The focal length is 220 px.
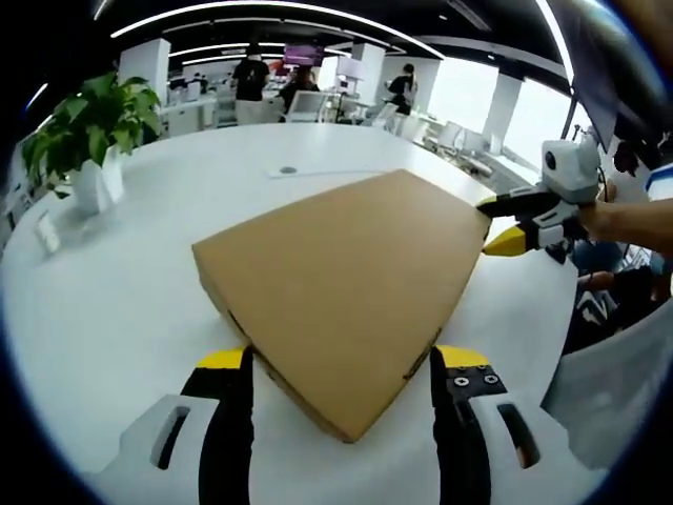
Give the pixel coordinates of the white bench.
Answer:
(116, 294)

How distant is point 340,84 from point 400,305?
3980mm

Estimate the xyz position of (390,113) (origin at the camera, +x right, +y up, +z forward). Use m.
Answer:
(0.660, 1.964, 2.668)

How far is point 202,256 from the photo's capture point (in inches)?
4.79

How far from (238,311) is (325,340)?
46mm

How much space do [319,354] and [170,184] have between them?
0.486m

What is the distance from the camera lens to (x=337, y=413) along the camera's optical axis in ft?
0.244

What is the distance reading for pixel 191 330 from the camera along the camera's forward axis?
0.554ft

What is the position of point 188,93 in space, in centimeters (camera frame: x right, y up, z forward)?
(-335.5, 342.7, 296.9)

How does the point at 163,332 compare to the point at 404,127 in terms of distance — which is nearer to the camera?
the point at 163,332

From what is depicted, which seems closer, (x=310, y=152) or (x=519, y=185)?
(x=310, y=152)

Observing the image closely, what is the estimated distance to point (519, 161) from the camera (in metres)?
3.094

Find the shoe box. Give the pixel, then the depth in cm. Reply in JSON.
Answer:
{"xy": [337, 288], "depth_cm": 12.2}

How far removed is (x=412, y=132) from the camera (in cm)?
348.4

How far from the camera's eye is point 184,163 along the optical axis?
440mm

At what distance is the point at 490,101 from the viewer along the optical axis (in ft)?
10.299

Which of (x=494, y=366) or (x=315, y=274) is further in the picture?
(x=494, y=366)

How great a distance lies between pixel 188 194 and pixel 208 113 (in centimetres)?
304.5

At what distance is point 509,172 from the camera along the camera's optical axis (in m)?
1.609
